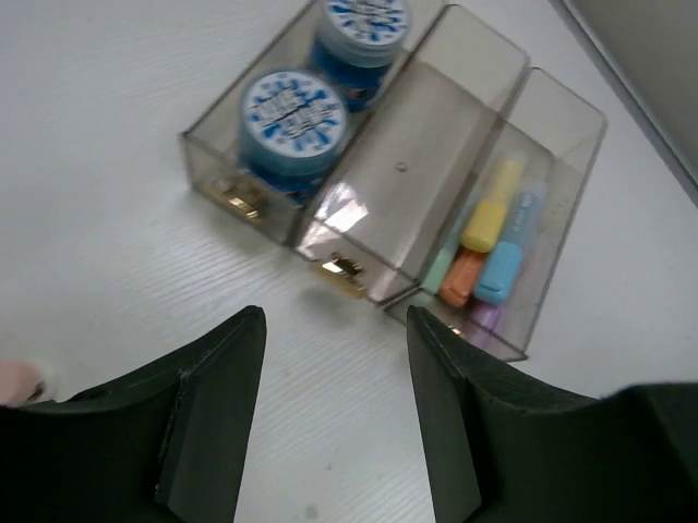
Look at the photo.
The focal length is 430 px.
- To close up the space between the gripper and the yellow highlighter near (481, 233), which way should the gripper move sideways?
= right
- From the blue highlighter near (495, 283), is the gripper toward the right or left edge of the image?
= left
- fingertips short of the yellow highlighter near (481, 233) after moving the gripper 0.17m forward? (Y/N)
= N
